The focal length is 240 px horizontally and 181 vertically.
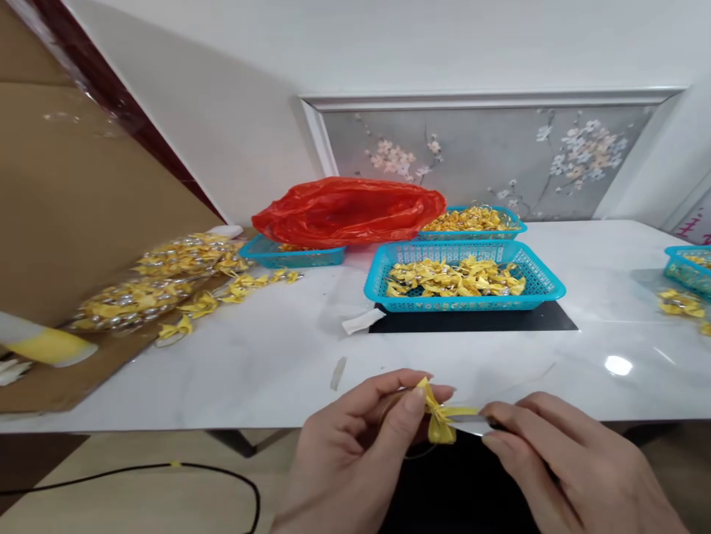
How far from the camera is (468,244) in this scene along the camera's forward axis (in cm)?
42.7

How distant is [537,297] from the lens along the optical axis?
28.6 cm

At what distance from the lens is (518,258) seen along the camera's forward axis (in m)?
0.375

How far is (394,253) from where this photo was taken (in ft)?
1.533

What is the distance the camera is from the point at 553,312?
0.292 m

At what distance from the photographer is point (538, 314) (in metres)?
0.298

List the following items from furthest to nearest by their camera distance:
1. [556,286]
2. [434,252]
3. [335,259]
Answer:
[335,259], [434,252], [556,286]

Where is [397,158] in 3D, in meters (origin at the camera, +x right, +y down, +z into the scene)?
(0.101, -0.343, 0.560)

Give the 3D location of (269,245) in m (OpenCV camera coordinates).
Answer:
(-0.185, -0.064, 0.601)

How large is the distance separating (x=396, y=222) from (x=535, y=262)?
269 mm

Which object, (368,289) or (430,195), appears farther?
(430,195)

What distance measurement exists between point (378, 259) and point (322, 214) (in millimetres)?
299

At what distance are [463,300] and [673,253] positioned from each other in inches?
15.80

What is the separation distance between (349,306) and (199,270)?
32.3 centimetres

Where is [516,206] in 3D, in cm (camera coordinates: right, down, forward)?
(44.6, -22.7, 57.4)

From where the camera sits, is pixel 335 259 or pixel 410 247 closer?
pixel 410 247

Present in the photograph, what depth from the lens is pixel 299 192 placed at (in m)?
0.500

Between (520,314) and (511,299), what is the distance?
4.1 cm

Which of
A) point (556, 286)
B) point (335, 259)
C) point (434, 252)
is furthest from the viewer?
point (335, 259)

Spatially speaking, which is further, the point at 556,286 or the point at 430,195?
the point at 430,195

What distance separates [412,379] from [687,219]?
0.988m

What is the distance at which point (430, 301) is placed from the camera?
32.6 cm

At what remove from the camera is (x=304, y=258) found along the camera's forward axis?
529 millimetres
